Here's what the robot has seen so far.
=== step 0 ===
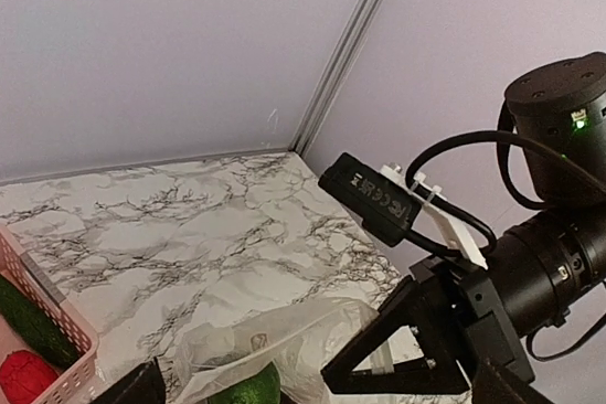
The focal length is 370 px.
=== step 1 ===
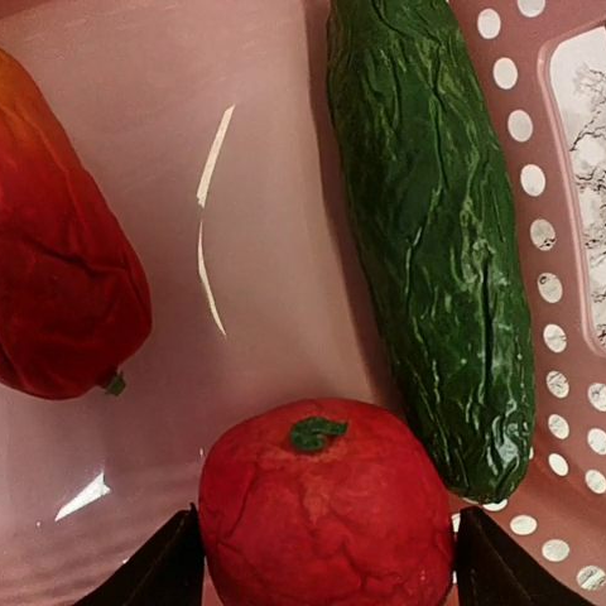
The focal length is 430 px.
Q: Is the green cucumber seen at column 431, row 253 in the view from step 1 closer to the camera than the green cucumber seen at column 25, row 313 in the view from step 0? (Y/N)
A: Y
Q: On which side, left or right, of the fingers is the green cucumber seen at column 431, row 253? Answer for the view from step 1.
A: right
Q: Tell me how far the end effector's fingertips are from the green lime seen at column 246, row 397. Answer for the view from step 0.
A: 21.2 centimeters
